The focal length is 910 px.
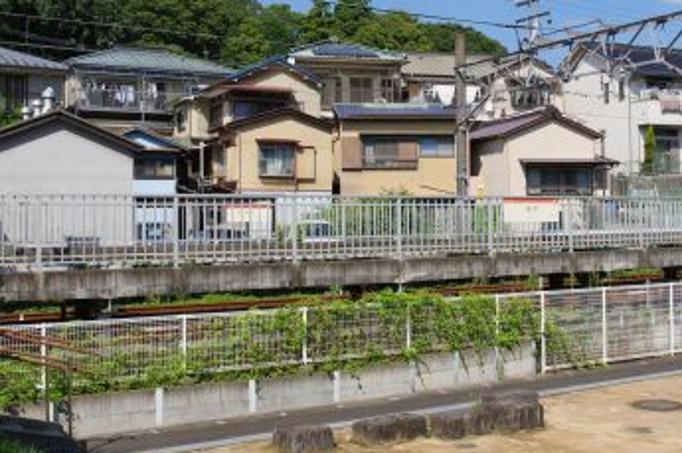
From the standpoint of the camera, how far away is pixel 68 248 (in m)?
13.8

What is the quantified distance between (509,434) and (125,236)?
6.60 meters

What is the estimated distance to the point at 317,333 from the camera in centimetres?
1427

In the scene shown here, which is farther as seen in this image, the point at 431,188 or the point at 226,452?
the point at 431,188

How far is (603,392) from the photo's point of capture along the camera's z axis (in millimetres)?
15031

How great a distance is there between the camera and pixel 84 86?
43.6 m

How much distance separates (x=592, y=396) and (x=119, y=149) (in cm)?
1896

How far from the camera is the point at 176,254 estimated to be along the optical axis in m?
14.2

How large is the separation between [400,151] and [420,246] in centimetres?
2056

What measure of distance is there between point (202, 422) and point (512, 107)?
35137 mm

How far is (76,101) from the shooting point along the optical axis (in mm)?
43234

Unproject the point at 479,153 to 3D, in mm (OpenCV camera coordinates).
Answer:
(5850, -3085, 37954)

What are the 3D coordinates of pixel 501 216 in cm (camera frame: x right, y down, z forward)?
(321, -20, 1805)

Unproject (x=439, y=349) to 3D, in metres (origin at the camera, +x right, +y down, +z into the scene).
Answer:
(1.69, 2.07, 15.48)

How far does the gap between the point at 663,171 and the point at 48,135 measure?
3072cm

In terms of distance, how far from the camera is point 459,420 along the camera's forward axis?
1188 cm

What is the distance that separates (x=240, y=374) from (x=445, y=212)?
5709 millimetres

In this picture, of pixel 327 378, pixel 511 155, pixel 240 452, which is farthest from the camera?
pixel 511 155

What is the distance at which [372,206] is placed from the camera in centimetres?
1644

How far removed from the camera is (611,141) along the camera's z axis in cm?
4641

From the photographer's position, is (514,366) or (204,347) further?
(514,366)

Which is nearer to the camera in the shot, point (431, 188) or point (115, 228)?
point (115, 228)

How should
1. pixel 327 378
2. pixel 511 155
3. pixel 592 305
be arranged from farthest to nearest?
1. pixel 511 155
2. pixel 592 305
3. pixel 327 378
